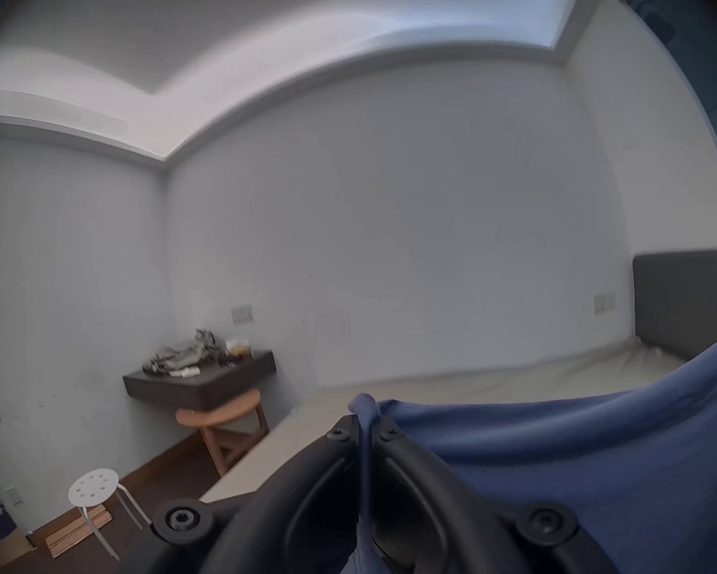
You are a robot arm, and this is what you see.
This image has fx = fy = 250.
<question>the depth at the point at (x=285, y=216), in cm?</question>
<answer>Estimated at 141.7 cm.</answer>
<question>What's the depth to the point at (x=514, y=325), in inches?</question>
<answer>Roughly 44.4 in.</answer>
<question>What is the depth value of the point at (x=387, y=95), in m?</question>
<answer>Approximately 1.237 m.</answer>
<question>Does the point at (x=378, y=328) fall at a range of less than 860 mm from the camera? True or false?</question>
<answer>False.</answer>
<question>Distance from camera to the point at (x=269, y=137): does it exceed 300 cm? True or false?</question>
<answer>False.</answer>
